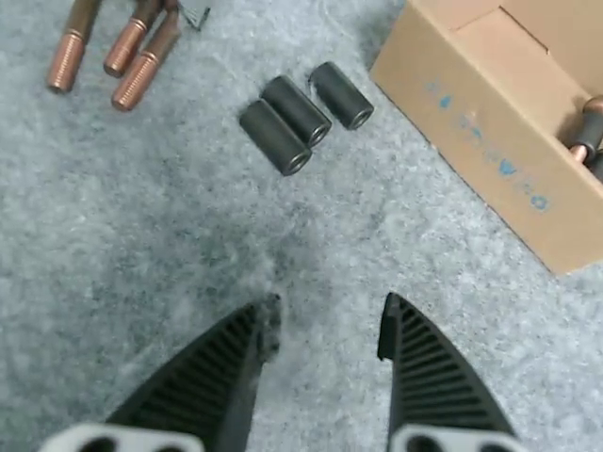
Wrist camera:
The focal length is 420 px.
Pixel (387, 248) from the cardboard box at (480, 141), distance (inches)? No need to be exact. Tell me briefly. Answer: Between pixel (387, 248) and the cardboard box at (480, 141), the distance is 3 inches.
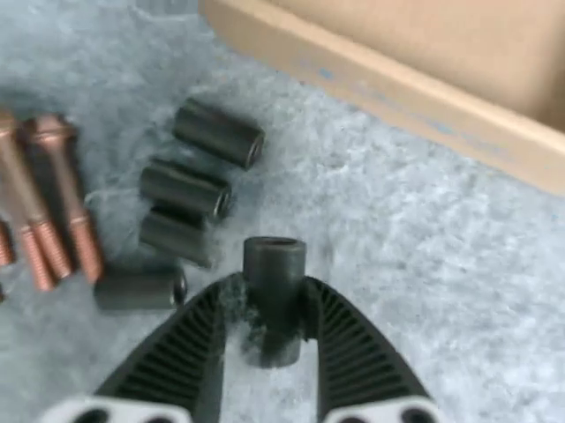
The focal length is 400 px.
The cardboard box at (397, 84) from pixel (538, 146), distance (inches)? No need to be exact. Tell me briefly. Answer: Between the cardboard box at (397, 84) and pixel (538, 146), the distance is 2 inches.
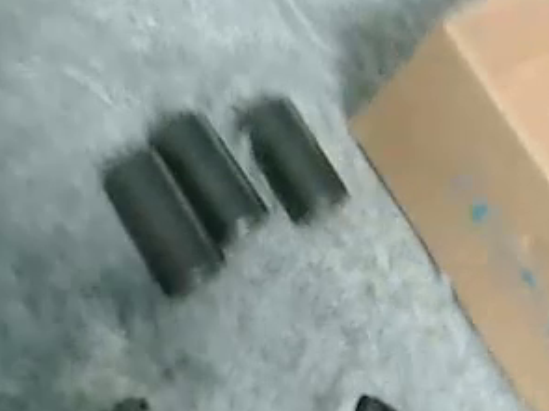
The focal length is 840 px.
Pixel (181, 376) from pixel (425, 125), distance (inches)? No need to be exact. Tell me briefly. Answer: Between pixel (181, 376) and pixel (425, 125), the distance is 4 inches.
